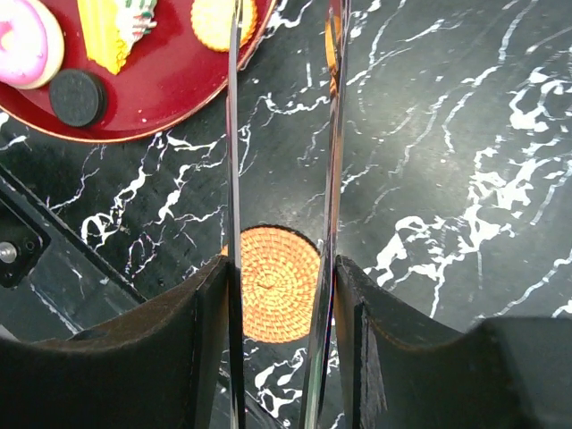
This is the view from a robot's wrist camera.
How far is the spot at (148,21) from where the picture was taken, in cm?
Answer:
29.2 cm
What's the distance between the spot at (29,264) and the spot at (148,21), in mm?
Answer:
244 mm
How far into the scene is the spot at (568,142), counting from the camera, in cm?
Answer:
26.3 cm
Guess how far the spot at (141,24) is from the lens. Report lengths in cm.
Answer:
28.8 cm
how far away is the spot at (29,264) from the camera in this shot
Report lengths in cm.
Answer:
36.5 cm
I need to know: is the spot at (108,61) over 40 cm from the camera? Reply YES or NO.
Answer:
NO
